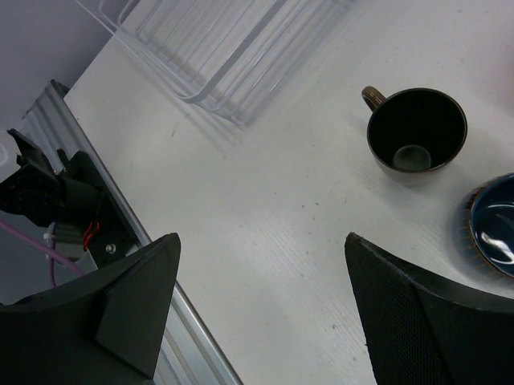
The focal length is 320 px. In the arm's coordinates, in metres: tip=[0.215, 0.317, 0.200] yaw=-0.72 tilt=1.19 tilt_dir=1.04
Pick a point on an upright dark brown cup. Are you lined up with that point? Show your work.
Upright dark brown cup: pixel (417, 132)
Spot straight below the gripper: (339, 261)
Offset right in the picture ≈ 0.081 m
Offset up in the picture ≈ 0.107 m
Picture right, in the arm's axes = (cos(yaw), sin(yaw)) = (cos(-0.72), sin(-0.72)) = (0.752, -0.659)
Picture up, in the arm's axes = (-sin(yaw), cos(yaw)) = (0.659, 0.752)
Move = offset right × picture right + offset up × picture up = 0.081 × (0.752, -0.659) + 0.107 × (0.659, 0.752) = (0.131, 0.027) m
Goal = tip + move = (0.215, 0.317) + (0.131, 0.027) = (0.346, 0.344) m
Distance to move = √(0.131² + 0.027²) = 0.134 m
Lined up (within 0.02 m)? 0.134 ≥ 0.02, so no
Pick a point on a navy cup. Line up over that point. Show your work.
Navy cup: pixel (491, 225)
Spot straight below the gripper: (339, 261)
Offset right in the picture ≈ 0.131 m
Offset up in the picture ≈ 0.025 m
Picture right, in the arm's axes = (cos(yaw), sin(yaw)) = (cos(-0.72), sin(-0.72)) = (0.752, -0.659)
Picture up, in the arm's axes = (-sin(yaw), cos(yaw)) = (0.659, 0.752)
Move = offset right × picture right + offset up × picture up = 0.131 × (0.752, -0.659) + 0.025 × (0.659, 0.752) = (0.115, -0.068) m
Goal = tip + move = (0.215, 0.317) + (0.115, -0.068) = (0.330, 0.249) m
Distance to move = √(0.115² + (-0.068)²) = 0.134 m
Lined up before moving (within 0.02 m)? 0.134 ≥ 0.02, so no
